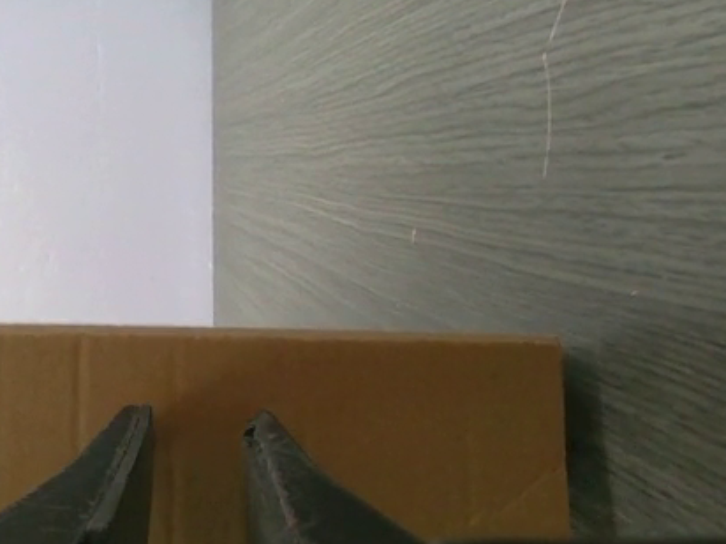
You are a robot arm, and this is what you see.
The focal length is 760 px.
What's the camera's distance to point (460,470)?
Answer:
16.0 cm
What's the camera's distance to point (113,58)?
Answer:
73.2 cm
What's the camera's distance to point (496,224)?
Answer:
21.8 cm
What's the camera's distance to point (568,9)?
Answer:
18.8 cm
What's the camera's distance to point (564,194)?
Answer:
18.9 cm
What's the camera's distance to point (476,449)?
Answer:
16.1 cm
